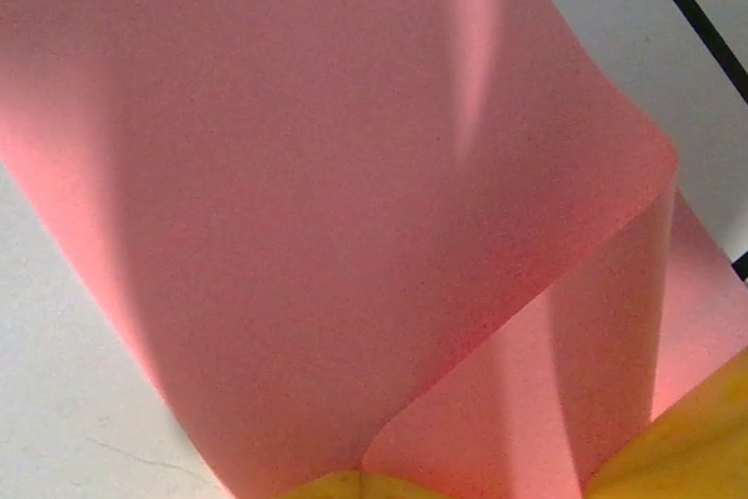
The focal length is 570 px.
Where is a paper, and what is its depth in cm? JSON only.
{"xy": [309, 163], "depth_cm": 9.9}
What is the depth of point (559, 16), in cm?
10.6
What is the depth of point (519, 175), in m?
0.10
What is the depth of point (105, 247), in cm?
9.4
